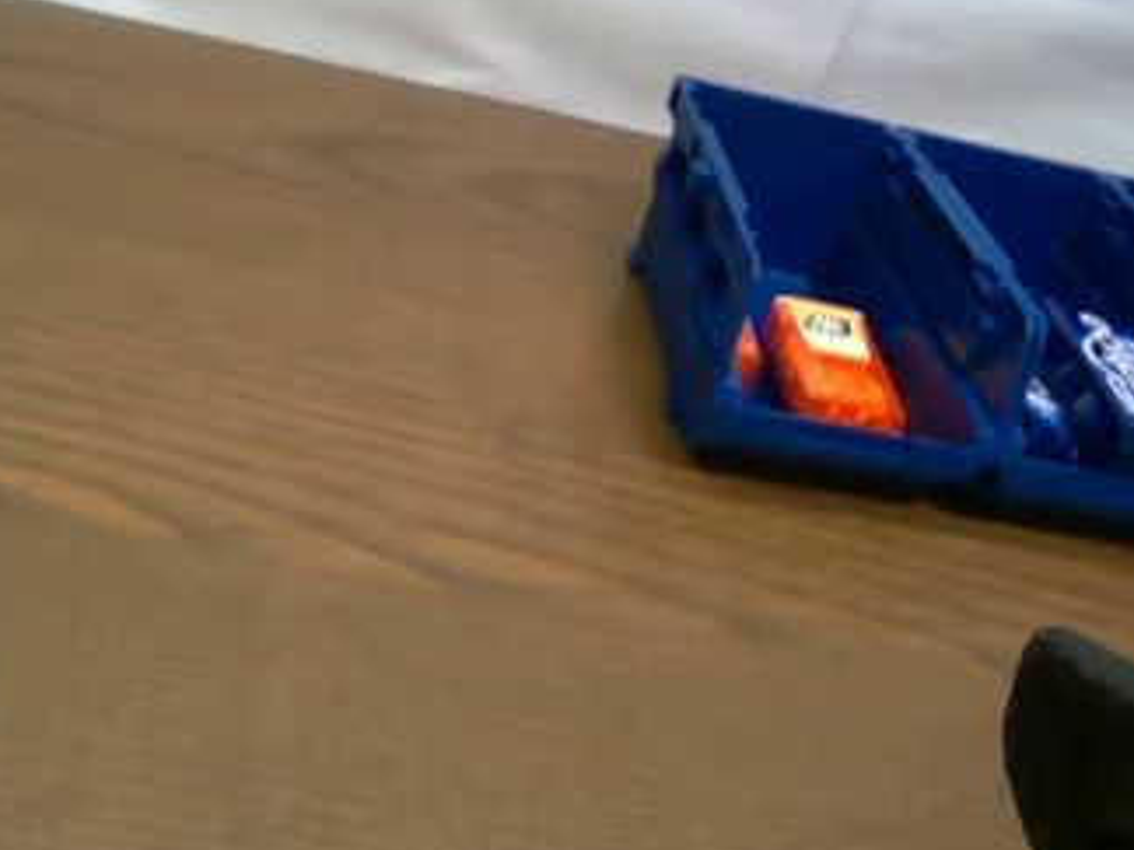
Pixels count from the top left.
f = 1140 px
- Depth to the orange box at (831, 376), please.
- 398 millimeters
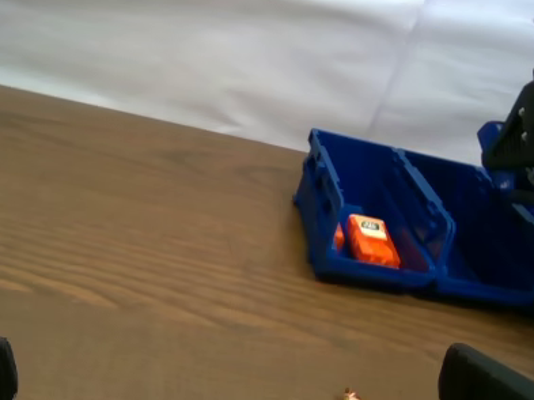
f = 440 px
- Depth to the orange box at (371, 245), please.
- 398 millimeters
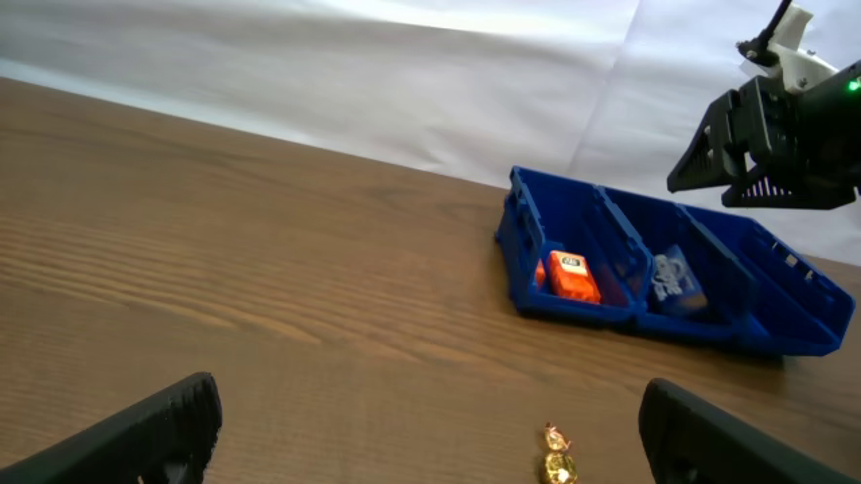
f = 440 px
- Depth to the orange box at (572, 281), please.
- 398 millimeters
